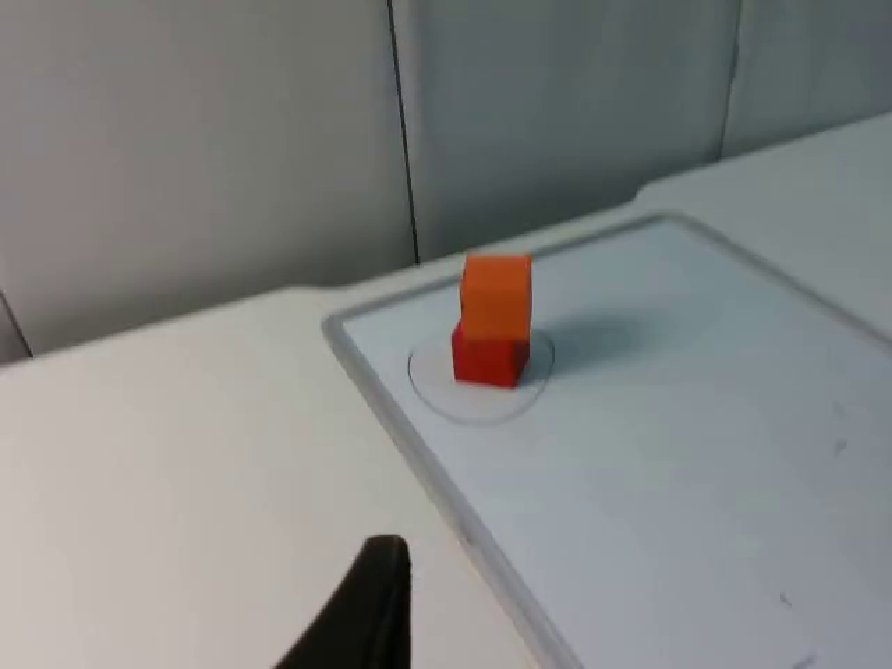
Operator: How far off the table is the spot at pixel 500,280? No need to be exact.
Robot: 10 cm.
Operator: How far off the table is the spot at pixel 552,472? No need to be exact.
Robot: 0 cm.
